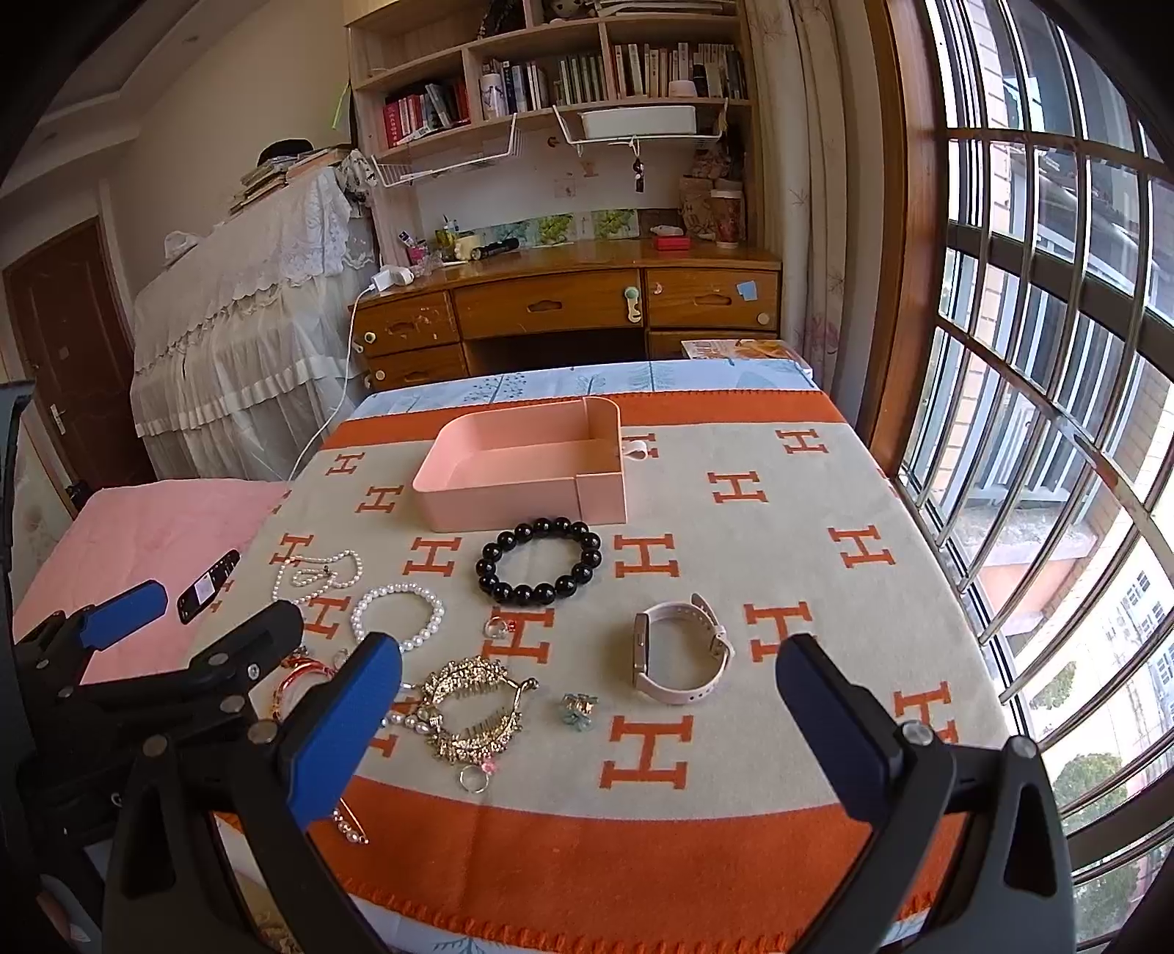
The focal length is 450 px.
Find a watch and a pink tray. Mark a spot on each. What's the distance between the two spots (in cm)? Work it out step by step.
Watch: pixel (695, 610), depth ≈ 27.0 cm
Pink tray: pixel (511, 465), depth ≈ 43.9 cm
Gap across the image ≈ 17.7 cm
Depth gap = 43.9 - 27.0 = 16.9 cm
Straight-line distance = sqrt(gap across the image^2 + depth gap^2) = sqrt(17.7^2 + 16.9^2) = 24.5 cm
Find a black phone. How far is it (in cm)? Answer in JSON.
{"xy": [218, 568], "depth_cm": 57.1}
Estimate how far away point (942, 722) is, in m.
0.18
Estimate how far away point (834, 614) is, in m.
0.26
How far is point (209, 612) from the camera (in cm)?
32.1
